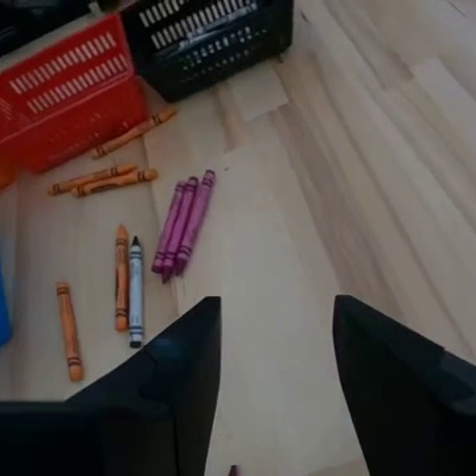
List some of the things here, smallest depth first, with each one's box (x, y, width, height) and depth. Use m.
- gray crayon: [128, 237, 16, 112], 0.296 m
- orange crayon: [57, 282, 26, 100], 0.322 m
- purple crayon: [152, 181, 33, 93], 0.329 m
- purple crayon: [161, 177, 37, 106], 0.335 m
- purple crayon: [175, 171, 41, 104], 0.338 m
- orange crayon: [115, 223, 13, 109], 0.344 m
- orange crayon: [73, 168, 86, 29], 0.369 m
- orange crayon: [48, 165, 90, 31], 0.379 m
- orange crayon: [91, 108, 86, 52], 0.399 m
- black plastic basket: [122, 0, 172, 102], 0.438 m

